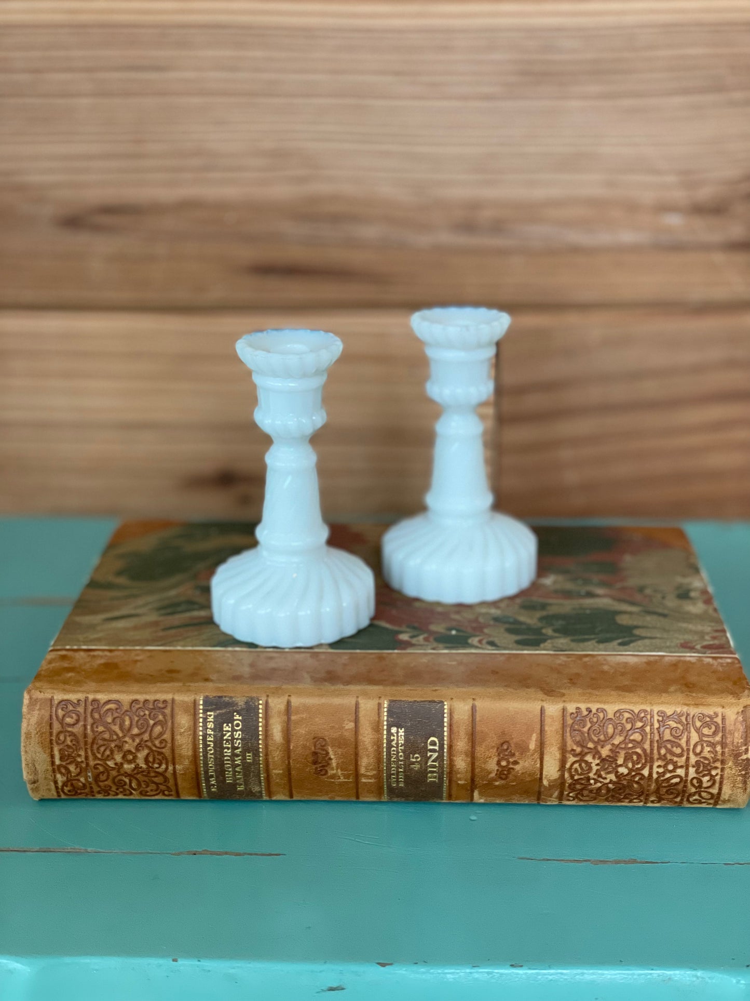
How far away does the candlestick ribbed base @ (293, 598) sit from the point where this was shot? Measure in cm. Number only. 49.0
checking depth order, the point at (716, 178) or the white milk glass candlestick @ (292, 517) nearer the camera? white milk glass candlestick @ (292, 517)
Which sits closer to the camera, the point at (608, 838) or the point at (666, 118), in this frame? point at (608, 838)
